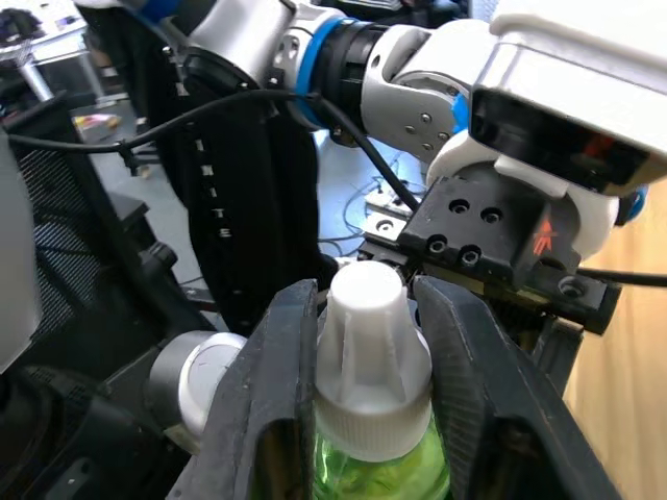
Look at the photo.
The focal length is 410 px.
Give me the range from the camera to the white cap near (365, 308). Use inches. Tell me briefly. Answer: Maybe 3.0 inches.
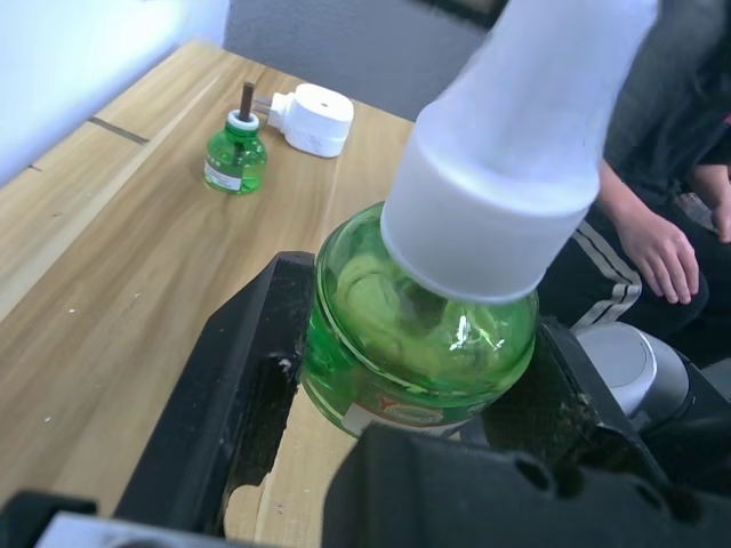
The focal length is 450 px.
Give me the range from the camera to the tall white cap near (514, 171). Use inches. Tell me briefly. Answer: Maybe 2.1 inches.
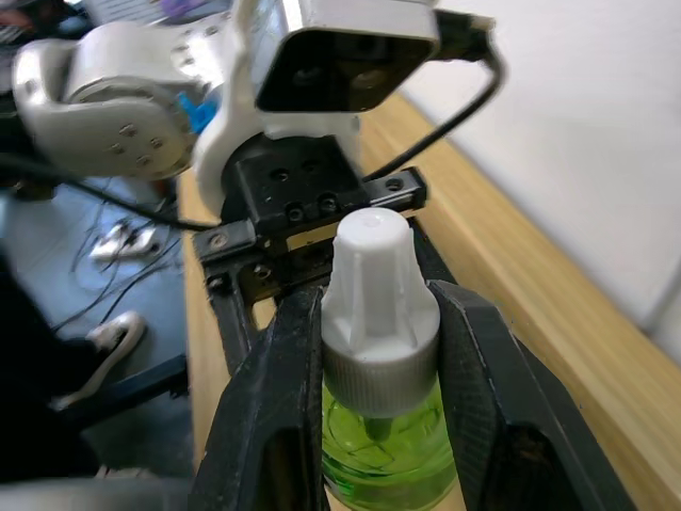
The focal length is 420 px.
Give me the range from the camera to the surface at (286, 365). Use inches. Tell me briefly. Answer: Maybe 2.7 inches.
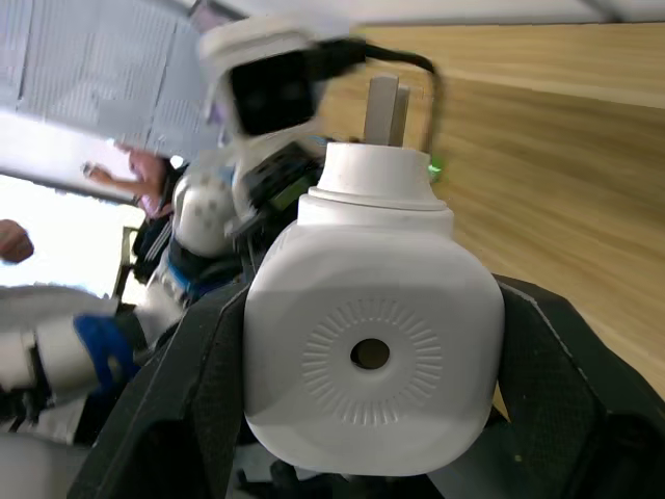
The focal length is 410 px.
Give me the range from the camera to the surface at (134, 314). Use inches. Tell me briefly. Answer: Maybe 13.1 inches.
